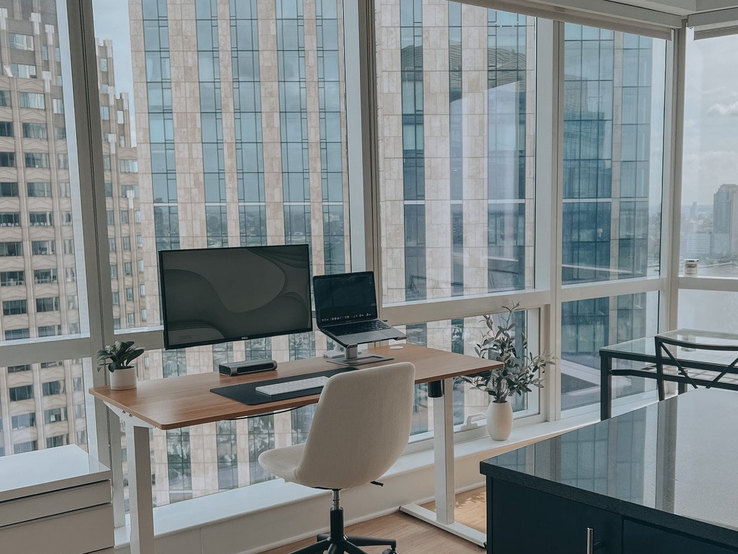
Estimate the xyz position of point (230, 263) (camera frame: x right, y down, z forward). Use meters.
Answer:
(-0.54, -0.05, 3.28)

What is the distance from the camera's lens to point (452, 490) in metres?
3.62

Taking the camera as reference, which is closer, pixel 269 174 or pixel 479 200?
pixel 269 174

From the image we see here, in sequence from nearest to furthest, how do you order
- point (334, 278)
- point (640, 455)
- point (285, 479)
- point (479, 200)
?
point (640, 455) < point (285, 479) < point (334, 278) < point (479, 200)

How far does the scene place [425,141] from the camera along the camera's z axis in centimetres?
424

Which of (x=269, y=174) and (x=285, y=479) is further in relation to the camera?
(x=269, y=174)

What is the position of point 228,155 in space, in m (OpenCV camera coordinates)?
(-0.59, -0.51, 3.56)

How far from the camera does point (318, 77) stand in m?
3.79

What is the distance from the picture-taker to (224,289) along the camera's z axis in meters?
3.25

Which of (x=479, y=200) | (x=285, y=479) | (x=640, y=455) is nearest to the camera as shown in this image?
(x=640, y=455)

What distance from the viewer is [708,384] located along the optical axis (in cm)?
368

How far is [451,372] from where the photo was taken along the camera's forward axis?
3.29m

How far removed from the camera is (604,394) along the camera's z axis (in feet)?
13.5

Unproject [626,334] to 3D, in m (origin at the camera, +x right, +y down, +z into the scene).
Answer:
(1.68, 0.38, 5.18)

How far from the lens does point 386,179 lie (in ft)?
13.3

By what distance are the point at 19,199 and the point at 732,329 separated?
13.7 feet

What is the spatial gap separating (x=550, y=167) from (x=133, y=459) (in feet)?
9.48

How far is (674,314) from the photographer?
5.29 m

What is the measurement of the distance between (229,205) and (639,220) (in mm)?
2860

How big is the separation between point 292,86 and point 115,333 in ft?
4.34

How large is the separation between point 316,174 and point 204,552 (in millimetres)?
1702

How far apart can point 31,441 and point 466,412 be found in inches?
88.4

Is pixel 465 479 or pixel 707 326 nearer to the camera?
pixel 465 479
